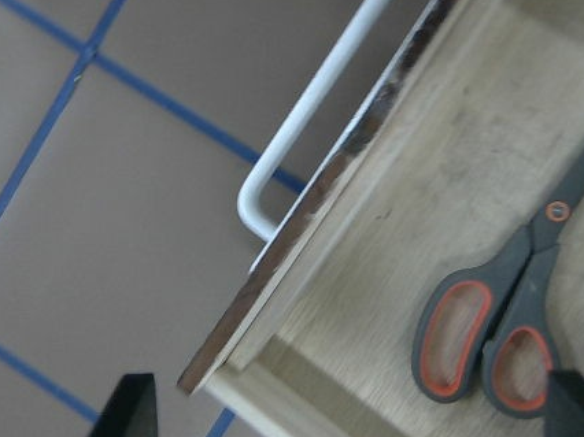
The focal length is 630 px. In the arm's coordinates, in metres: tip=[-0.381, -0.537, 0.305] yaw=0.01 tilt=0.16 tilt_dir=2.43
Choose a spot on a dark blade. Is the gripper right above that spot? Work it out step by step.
Dark blade: pixel (547, 223)
Going straight down, the gripper lands at: (361, 258)
Error right in the picture ≈ 0.098 m
Error up in the picture ≈ 0.022 m
Picture right, in the arm's axes = (cos(yaw), sin(yaw)) = (cos(0.01), sin(0.01)) = (1.000, 0.010)
Picture up, in the arm's axes = (-sin(yaw), cos(yaw)) = (-0.010, 1.000)
Move = error right × picture right + error up × picture up = 0.098 × (1.000, 0.010) + 0.022 × (-0.010, 1.000) = (0.098, 0.023) m
Target = tip + move = (-0.381, -0.537) + (0.098, 0.023) = (-0.283, -0.514) m
Length of the move = √(0.098² + 0.023²) = 0.101 m
Lined up (within 0.02 m)? 0.101 ≥ 0.02, so no
